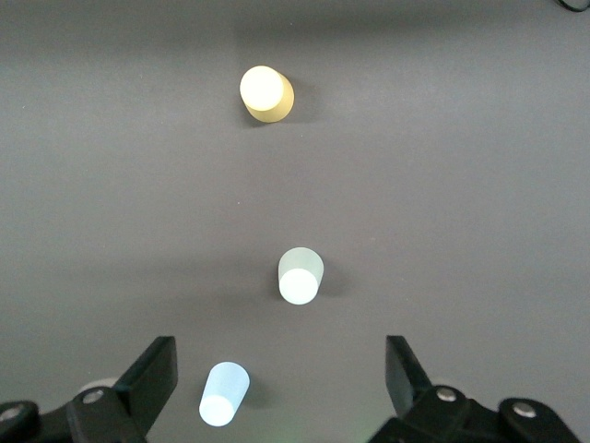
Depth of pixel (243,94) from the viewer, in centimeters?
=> It's 46 centimeters away.
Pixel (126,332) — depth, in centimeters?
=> Close to 64 centimeters.
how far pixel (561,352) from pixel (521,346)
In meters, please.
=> I get 0.07 meters.
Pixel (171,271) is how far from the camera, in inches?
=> Its depth is about 24 inches.
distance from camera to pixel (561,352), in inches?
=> It's roughly 24 inches from the lens.
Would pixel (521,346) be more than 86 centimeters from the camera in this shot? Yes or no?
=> no
